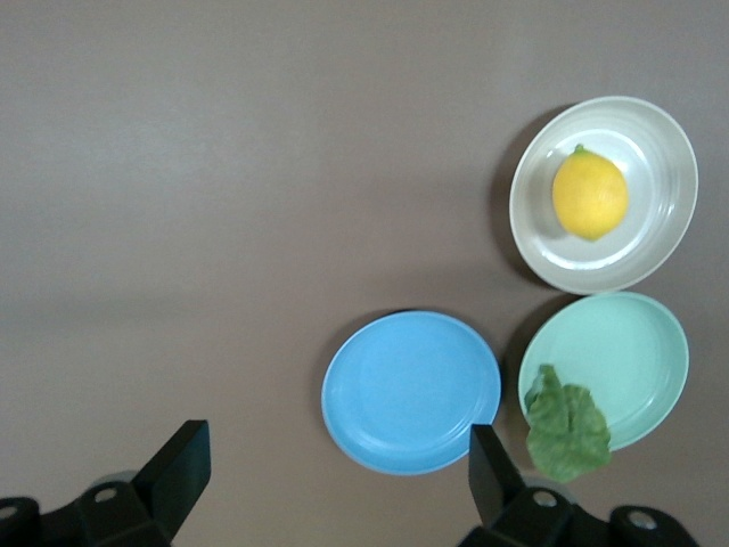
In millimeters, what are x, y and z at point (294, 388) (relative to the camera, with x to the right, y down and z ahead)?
(-83, 123, 496)

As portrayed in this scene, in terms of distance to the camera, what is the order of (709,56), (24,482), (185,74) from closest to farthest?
(185,74), (709,56), (24,482)

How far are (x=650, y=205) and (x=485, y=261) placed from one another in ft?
0.595

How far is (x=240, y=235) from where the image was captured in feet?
1.484

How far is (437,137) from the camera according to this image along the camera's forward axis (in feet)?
1.451

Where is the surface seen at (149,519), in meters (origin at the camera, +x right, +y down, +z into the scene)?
(-0.045, 0.049, 0.090)

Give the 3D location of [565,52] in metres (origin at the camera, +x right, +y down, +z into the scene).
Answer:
(0.194, -0.222, 0.431)

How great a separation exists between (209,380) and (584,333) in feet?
1.392

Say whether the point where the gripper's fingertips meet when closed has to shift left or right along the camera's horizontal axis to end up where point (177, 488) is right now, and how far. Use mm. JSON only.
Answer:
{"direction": "left", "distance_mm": 44}

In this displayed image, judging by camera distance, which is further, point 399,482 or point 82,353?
point 399,482

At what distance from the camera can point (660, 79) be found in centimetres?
44.3

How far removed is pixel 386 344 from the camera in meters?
0.484

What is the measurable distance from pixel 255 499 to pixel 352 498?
117 millimetres

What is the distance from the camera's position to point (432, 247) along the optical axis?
1.538 ft

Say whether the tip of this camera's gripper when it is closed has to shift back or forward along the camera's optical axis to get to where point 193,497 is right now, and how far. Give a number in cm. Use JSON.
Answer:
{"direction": "back", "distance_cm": 2.8}

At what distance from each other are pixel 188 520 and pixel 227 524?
1.82 inches

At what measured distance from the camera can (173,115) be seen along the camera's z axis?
0.421m

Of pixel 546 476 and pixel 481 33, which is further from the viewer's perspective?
pixel 546 476

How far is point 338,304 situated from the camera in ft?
1.564

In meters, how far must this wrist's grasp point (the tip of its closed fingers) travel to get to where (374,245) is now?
0.316

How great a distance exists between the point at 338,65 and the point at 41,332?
41.2 centimetres

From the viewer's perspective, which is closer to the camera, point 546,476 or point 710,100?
point 710,100

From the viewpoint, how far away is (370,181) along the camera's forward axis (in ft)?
1.471

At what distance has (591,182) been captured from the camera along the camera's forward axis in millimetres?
401

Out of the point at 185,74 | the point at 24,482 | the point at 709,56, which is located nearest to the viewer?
the point at 185,74

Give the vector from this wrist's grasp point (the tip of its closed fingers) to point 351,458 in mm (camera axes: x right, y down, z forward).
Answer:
(-9, 152, 358)

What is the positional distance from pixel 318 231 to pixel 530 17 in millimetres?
292
